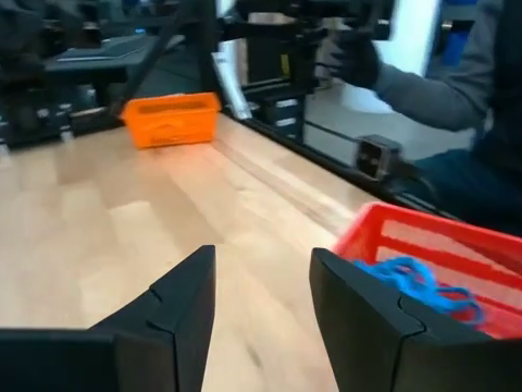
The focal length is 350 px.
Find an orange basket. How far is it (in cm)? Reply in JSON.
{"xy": [166, 120], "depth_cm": 54.2}
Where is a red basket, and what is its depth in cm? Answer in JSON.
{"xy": [512, 270], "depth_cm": 26.2}
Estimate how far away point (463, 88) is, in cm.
60.8
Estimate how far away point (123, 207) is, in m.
0.397
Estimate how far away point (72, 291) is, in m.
0.289
